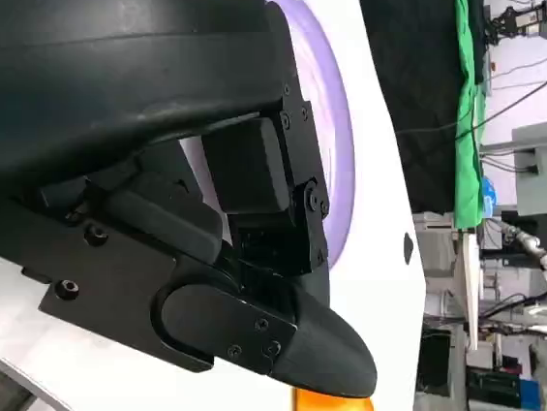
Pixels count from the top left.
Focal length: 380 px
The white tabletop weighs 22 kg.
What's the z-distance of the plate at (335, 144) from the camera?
33.1 cm

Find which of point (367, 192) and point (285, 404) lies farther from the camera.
Point (367, 192)

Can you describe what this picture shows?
A black robotic gripper hangs over a white tabletop with a round purple-rimmed object and something orange partly hidden beneath it, with a cluttered workspace in the background.

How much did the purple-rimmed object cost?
The photo can't show what it cost, so I can't tell.

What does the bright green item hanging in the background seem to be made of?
Cloth or fabric

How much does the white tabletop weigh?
The white tabletop weighs 22 kg.

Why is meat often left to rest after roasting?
Resting helps the meat hold on to its juices when it is cut.

